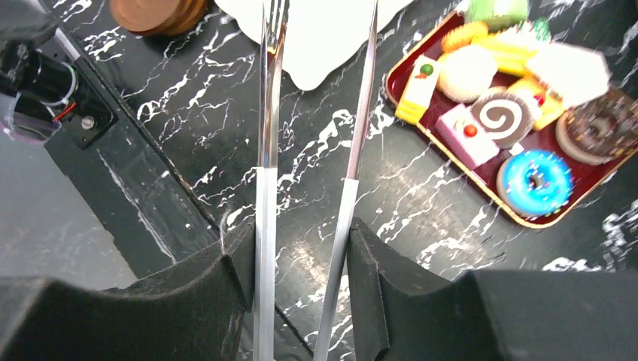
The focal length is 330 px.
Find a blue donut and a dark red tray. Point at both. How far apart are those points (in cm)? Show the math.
Blue donut: at (535, 173), depth ≈ 33.0 cm
Dark red tray: at (590, 174), depth ≈ 34.0 cm
Offset across the image ≈ 6.5 cm
Depth offset = 34.0 - 33.0 = 1.0 cm
Distance = √(offset across the image² + depth offset²) = √(6.5² + 1.0²) = 6.6 cm
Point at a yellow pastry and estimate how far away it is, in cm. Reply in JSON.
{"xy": [459, 37], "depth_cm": 35.2}
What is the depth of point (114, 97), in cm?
46.8
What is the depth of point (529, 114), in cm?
31.9
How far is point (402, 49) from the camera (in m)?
0.40
